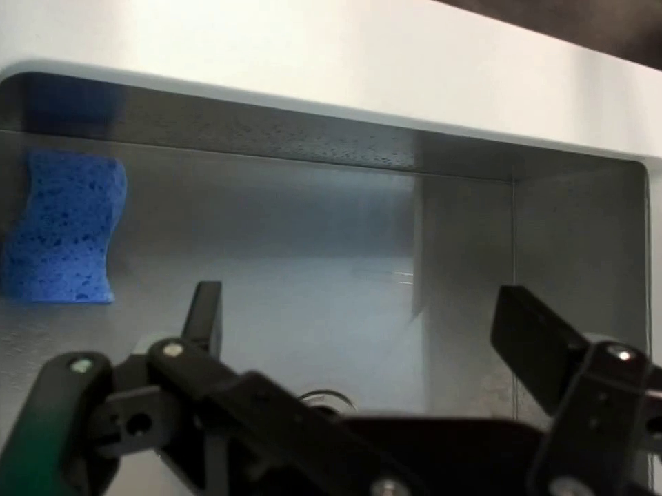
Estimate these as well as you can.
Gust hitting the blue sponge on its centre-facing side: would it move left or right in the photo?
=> left
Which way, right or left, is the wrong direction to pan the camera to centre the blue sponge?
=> right
